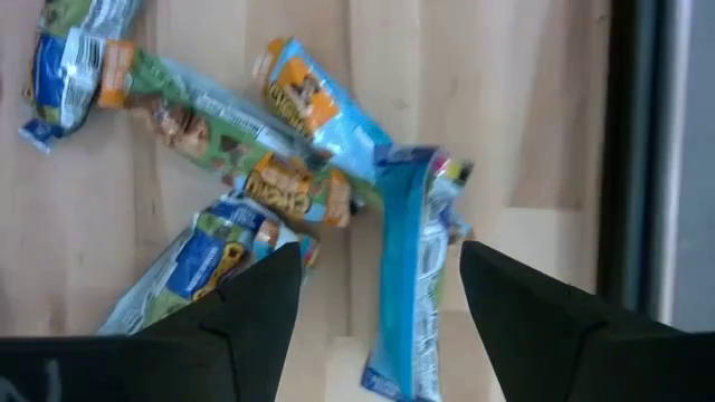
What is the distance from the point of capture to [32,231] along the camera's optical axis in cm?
18.1

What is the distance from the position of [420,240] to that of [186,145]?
10.9 cm

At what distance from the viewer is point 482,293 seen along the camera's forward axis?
0.09 metres

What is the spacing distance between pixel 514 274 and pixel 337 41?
14.4 cm

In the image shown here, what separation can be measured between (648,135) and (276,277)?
0.629 feet

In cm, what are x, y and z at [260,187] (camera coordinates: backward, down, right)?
(-16.4, -0.5, -4.2)

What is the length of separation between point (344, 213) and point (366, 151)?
1.17 inches

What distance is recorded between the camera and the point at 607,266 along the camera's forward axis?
18.4 cm

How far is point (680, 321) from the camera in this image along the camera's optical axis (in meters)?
0.19

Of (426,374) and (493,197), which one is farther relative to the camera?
(493,197)

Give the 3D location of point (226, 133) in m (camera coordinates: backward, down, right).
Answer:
(-0.162, -0.029, -0.057)

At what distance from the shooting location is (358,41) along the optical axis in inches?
7.14

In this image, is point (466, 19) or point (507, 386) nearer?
point (507, 386)

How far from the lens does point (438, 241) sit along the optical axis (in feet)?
0.47

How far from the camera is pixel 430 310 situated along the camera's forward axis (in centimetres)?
15.2

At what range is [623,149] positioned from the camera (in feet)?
0.57

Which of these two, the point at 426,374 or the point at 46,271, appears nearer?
the point at 426,374

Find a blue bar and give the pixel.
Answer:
(408, 268)
